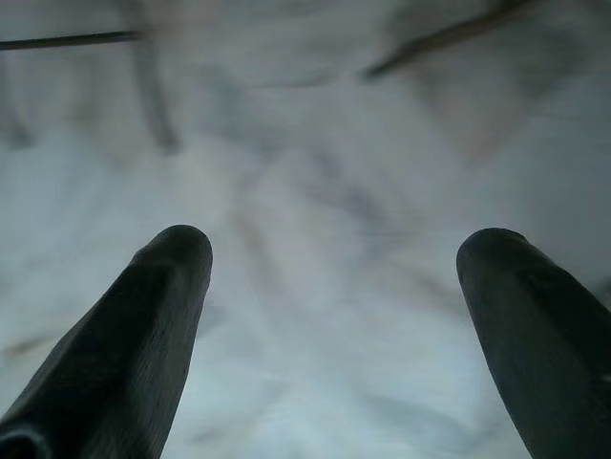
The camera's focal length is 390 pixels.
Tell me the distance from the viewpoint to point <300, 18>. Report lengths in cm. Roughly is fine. 78 centimetres.
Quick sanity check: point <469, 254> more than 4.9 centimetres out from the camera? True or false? True.
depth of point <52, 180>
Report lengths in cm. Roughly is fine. 96 centimetres.
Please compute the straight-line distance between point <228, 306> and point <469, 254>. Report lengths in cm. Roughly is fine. 73 centimetres.
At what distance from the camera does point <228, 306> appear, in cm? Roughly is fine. 78 centimetres.
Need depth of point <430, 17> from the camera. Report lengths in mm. 769 millimetres.
